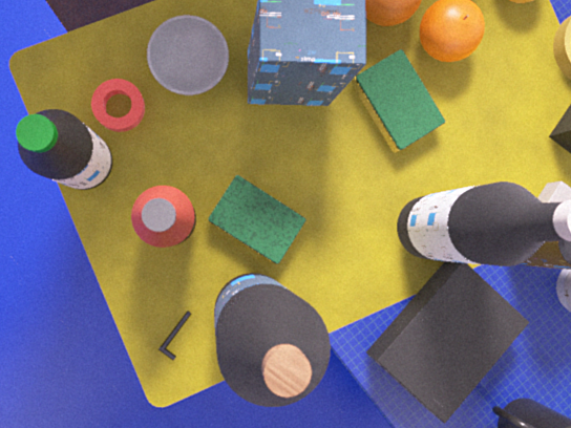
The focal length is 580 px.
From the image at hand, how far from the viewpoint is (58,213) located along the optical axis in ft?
4.633

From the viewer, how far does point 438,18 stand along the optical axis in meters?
0.659

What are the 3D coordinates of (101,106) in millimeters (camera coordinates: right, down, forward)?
(-206, -120, 645)

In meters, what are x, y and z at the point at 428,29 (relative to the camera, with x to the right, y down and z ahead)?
(0.164, -0.211, 0.668)

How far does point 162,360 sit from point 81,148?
27.0 cm

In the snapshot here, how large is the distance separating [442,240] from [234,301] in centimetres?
22.3

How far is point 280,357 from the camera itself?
1.210 ft

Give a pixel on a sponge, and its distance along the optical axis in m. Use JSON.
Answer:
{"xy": [256, 219], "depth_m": 0.654}

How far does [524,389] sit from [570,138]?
0.308 meters

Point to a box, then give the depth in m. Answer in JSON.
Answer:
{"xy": [304, 47], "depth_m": 0.524}

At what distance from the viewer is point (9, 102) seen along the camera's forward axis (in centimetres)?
140.7

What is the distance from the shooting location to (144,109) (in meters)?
0.665

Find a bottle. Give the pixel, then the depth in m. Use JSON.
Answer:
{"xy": [493, 225], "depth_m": 0.492}

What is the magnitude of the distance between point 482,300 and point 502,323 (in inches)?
1.37

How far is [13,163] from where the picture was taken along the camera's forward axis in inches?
55.23

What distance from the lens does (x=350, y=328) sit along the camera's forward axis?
2.269 ft

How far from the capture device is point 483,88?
72.5cm
